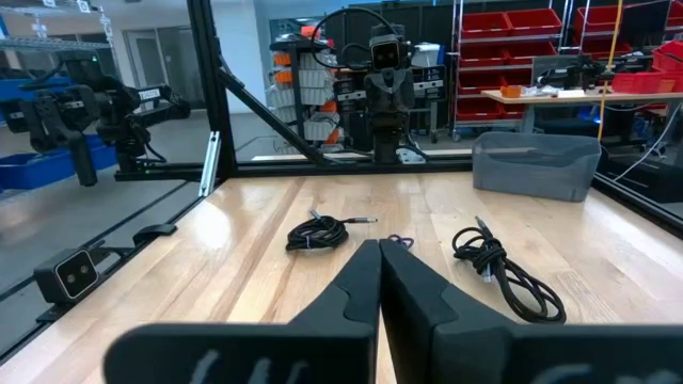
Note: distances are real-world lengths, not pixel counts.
If I drew a straight line from the spot at pixel [459, 242] to the spot at pixel [338, 158], how long would it be?
41.4 cm

Based on this photo, what's the distance between the spot at pixel [290, 309] and the spot at pixel [97, 15]?
469.6 cm

Which is further off, the spot at pixel [290, 309] or the spot at pixel [459, 242]?
the spot at pixel [459, 242]

The spot at pixel [97, 15] is how far from the camera?
368.2 cm

Kindly provide the distance between the spot at pixel [340, 297] and the spot at pixel [45, 357].
37.3 cm

Distance of the spot at pixel [216, 241] from the lens?
48.8 cm

What depth would a depth sensor at the camera report for the spot at pixel [45, 357]?
30.2 cm

